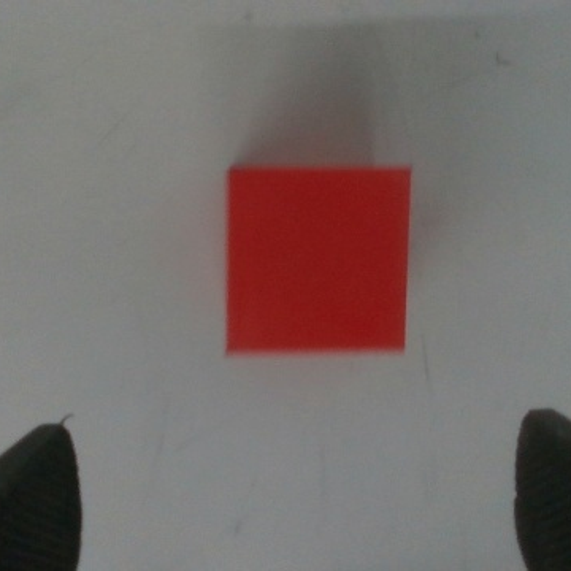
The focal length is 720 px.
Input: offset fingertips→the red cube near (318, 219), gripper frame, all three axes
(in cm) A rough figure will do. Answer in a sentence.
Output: Getting the fingertips onto the red cube near (318, 219) requires moving 1 cm to the right, 2 cm up and 8 cm forward.
